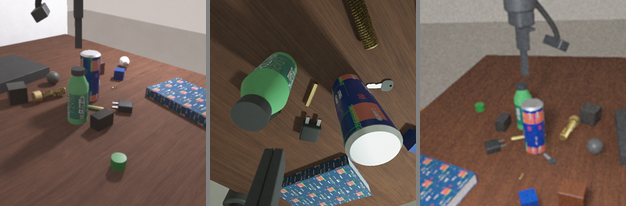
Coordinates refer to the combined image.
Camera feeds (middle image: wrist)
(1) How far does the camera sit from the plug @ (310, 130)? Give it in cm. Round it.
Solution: 27
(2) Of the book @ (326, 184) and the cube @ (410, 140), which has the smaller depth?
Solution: cube
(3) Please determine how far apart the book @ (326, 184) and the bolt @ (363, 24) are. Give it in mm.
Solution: 344
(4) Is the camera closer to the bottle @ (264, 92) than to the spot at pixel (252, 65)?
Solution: yes
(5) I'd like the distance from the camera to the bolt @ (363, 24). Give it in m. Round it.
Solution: 0.18
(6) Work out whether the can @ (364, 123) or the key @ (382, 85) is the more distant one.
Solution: key
